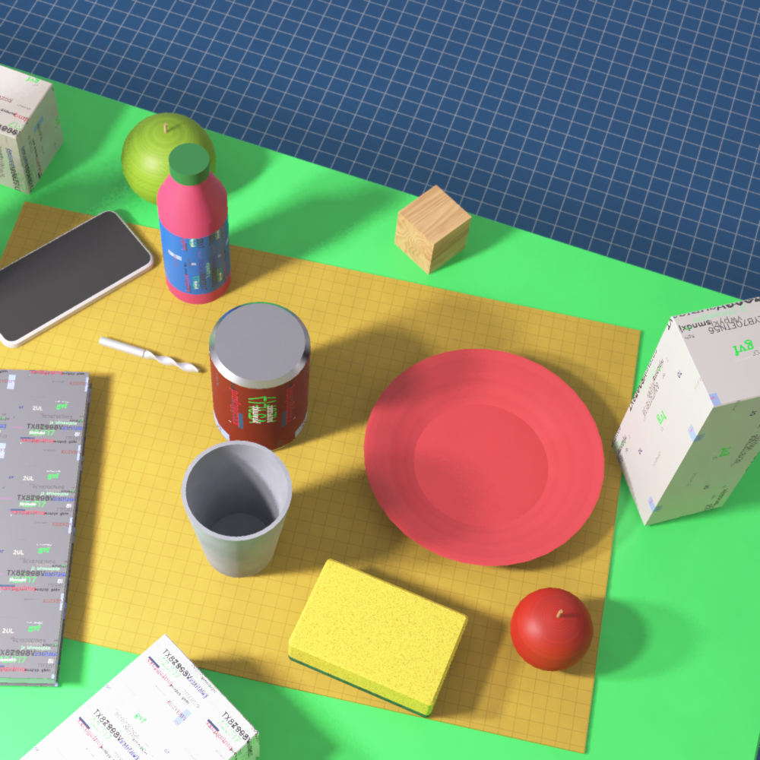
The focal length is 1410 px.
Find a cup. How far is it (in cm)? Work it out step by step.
Pixel: (237, 505)
Edge pixels: (182, 489), (283, 523)
Apparent size = sqrt((283 - 182)**2 + (523 - 489)**2) = 107 px
Real size ~ 7.5 cm
Distance = focal length * real size / apparent size = 1410 * 7.5 / 107 = 98.8 cm
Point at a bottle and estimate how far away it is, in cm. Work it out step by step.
Pixel: (194, 227)
Edge pixels: (160, 226), (228, 221)
Apparent size = sqrt((228 - 160)**2 + (226 - 221)**2) = 68 px
Real size ~ 5.2 cm
Distance = focal length * real size / apparent size = 1410 * 5.2 / 68 = 107.8 cm
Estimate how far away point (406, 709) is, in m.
1.01
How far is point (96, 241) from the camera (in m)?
1.18
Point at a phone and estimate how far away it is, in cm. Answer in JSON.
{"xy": [68, 276], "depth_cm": 116.4}
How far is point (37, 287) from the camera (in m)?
1.16
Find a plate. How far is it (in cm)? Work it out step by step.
Pixel: (483, 457)
Edge pixels: (364, 457), (603, 457)
Apparent size = 603 - 364 = 239 px
Real size ~ 18.7 cm
Distance = focal length * real size / apparent size = 1410 * 18.7 / 239 = 110.3 cm
